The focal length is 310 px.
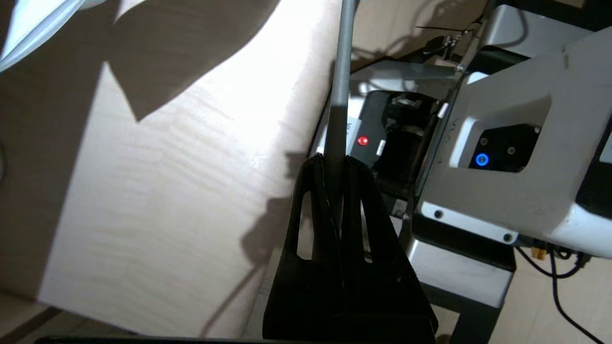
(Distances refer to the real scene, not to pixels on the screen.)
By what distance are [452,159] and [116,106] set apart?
0.359m

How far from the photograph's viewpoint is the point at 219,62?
294mm

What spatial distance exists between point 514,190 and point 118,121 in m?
0.344

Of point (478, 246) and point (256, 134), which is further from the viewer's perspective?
point (478, 246)

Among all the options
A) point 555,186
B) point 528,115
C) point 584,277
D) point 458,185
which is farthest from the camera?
point 584,277

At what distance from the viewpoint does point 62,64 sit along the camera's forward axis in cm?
28.9

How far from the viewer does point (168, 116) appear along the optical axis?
295 millimetres

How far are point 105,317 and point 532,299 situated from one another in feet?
4.454

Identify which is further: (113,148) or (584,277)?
(584,277)

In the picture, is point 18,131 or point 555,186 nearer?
point 555,186

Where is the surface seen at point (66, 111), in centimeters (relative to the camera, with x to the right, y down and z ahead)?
(-22.7, -6.1, 29.2)

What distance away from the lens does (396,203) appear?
2.795 ft

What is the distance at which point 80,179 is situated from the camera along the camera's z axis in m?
0.298

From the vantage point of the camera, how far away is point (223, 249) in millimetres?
308

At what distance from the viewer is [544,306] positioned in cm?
113.6

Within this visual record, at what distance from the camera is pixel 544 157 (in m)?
0.208

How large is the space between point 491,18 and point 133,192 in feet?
1.486

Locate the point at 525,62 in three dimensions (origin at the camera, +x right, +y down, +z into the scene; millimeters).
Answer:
(194, -100, 272)

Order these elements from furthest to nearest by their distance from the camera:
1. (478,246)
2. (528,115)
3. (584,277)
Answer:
(584,277)
(478,246)
(528,115)

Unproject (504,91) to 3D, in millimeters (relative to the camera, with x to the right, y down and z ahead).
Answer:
(187, -80, 290)

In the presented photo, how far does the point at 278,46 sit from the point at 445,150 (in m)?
0.236

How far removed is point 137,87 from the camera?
0.292 meters

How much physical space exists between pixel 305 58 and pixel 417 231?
25.8cm
